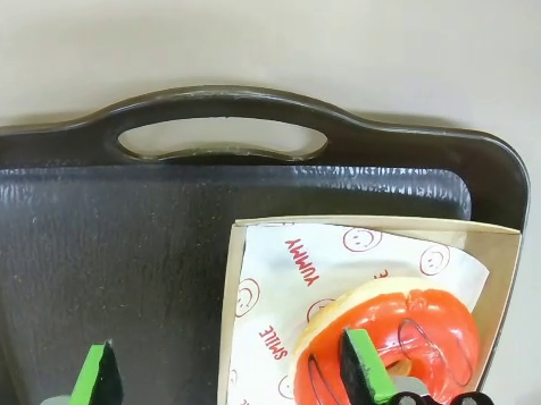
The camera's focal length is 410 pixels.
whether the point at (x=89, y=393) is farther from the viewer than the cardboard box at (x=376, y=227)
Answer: No
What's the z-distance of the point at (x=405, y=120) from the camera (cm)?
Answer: The depth is 19 centimeters.
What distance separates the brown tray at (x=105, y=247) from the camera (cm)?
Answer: Close to 18 centimeters.
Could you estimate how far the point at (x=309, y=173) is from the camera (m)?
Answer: Somewhere near 0.18 meters.
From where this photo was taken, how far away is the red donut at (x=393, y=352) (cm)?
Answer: I'd say 16 centimeters.
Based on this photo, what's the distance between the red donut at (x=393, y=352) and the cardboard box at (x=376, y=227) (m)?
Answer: 0.05 meters
